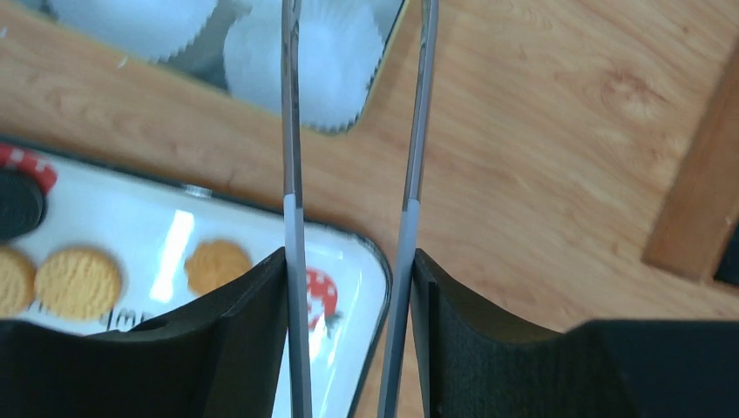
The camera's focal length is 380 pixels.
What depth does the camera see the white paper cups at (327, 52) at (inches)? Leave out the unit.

9.2

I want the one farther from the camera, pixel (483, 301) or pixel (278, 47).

pixel (278, 47)

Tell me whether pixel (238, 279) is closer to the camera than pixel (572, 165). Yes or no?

yes

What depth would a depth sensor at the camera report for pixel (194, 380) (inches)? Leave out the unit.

2.4

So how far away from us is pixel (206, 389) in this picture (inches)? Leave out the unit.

2.5

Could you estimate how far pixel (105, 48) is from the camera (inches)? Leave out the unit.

8.9

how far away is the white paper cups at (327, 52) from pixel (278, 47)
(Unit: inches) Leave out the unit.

1.2

